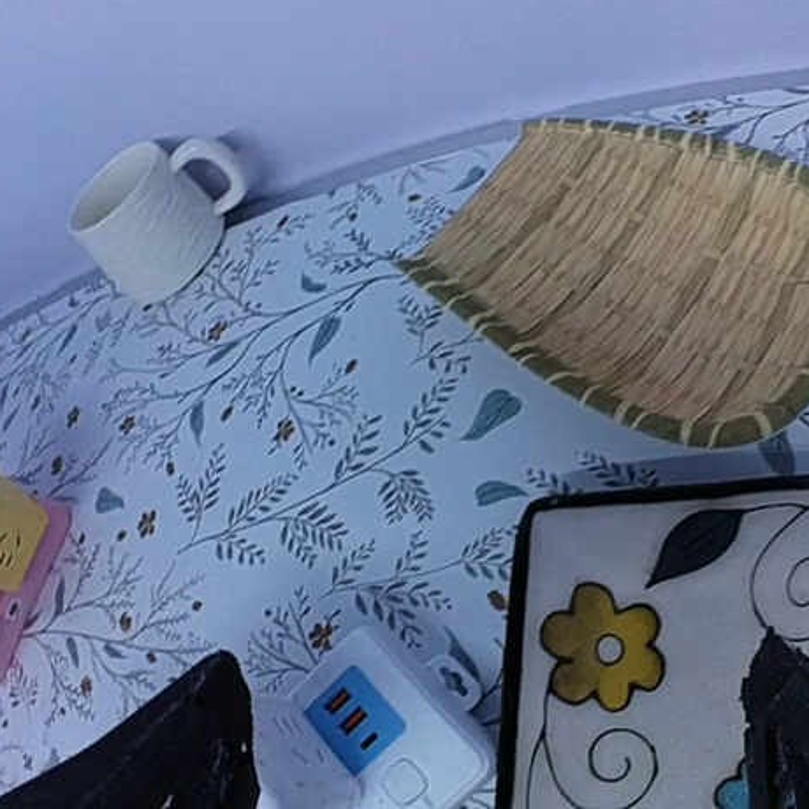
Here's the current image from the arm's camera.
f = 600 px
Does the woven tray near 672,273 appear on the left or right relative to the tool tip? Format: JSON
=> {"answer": "right"}
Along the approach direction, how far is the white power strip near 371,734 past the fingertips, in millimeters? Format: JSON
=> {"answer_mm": 59}
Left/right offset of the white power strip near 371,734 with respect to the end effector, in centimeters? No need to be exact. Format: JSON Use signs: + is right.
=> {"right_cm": -5}
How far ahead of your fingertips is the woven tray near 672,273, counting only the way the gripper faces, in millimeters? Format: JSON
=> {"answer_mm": 217}
